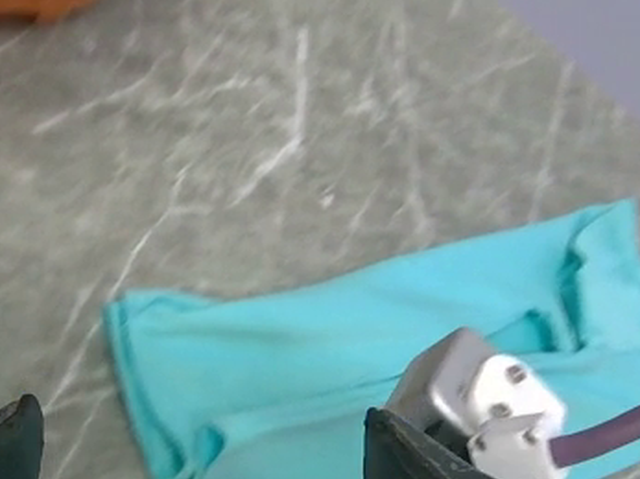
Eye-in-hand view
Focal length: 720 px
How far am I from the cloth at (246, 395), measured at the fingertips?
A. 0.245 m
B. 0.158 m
A.
